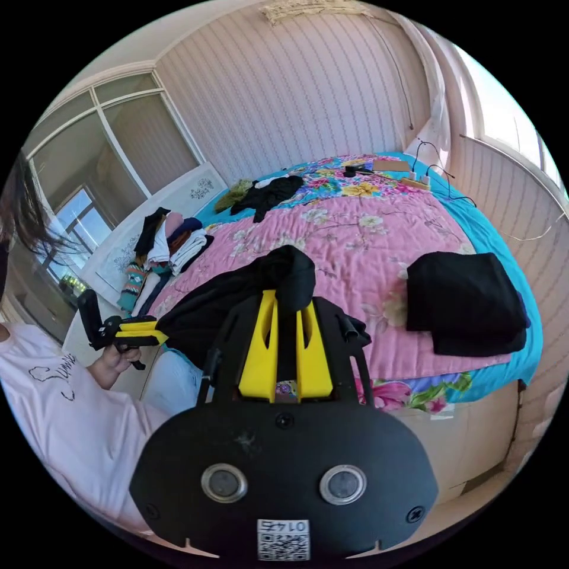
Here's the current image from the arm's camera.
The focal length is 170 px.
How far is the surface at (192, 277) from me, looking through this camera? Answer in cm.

Depth: 83.1 cm.

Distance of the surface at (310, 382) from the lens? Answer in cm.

Estimated at 6.2 cm.

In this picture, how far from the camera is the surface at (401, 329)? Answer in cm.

34.6 cm or so.

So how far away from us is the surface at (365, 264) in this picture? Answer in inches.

It's 19.7 in away.

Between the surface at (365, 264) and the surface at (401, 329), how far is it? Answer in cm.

I get 23.9 cm.

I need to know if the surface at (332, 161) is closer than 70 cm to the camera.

No.

